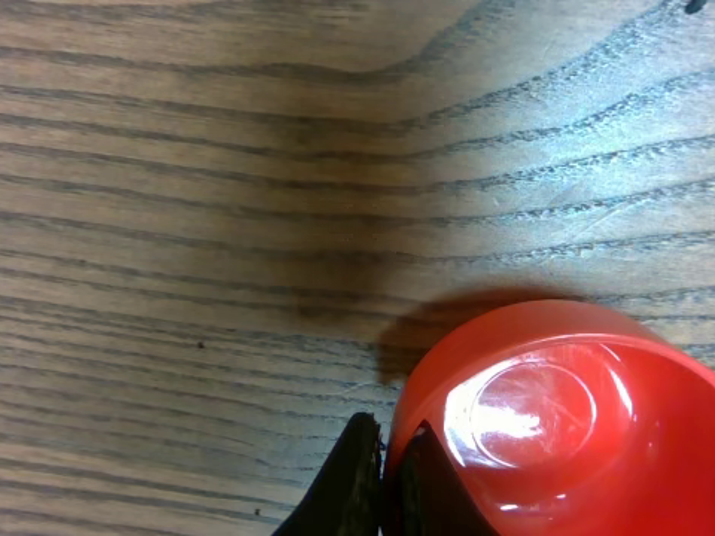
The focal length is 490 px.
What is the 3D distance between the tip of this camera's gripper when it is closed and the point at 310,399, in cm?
2.7

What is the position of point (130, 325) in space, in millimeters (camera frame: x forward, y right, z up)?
(118, -53, -14)

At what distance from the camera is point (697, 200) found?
90 millimetres

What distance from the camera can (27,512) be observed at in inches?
5.38

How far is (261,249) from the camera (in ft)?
0.355

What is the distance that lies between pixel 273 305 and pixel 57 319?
54 mm

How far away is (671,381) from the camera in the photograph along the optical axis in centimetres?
8.7

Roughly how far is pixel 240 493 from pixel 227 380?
31 millimetres

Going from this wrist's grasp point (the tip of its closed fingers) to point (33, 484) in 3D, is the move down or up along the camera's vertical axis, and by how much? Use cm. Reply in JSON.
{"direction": "down", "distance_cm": 2.3}

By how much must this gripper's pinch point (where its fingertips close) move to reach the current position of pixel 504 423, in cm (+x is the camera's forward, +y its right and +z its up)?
(0.9, 2.5, 0.0)

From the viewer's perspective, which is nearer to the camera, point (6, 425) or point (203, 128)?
point (203, 128)

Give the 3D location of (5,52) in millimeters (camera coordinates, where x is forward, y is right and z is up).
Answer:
(109, -74, 46)

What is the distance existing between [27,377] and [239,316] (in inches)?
2.32

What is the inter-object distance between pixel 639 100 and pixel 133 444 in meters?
0.139

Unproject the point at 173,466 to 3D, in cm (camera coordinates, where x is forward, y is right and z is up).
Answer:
(12.5, -4.6, -5.0)

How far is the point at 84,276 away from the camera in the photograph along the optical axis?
11.7cm

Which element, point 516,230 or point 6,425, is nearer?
point 516,230

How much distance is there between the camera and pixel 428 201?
3.93 inches

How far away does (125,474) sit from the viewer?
128 millimetres

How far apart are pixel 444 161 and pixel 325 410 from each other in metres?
0.063

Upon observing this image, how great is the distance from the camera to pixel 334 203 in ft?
0.338

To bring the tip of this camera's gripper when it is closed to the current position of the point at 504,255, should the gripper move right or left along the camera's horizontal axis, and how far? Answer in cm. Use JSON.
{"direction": "right", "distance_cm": 2.4}

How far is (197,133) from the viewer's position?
105 mm

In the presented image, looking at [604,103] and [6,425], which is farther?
[6,425]

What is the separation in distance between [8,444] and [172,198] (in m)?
0.082
